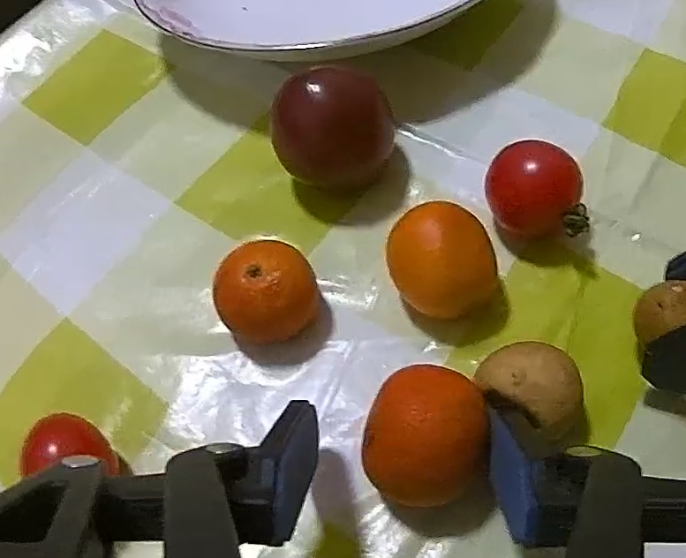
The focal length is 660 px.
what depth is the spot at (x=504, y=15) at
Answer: about 0.266 m
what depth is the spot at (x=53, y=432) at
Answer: about 0.166 m
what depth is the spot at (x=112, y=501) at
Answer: about 0.095 m
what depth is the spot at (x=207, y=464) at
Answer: about 0.103 m
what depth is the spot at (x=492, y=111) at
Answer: about 0.239 m
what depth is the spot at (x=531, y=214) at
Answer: about 0.193 m
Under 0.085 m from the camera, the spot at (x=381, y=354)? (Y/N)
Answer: N
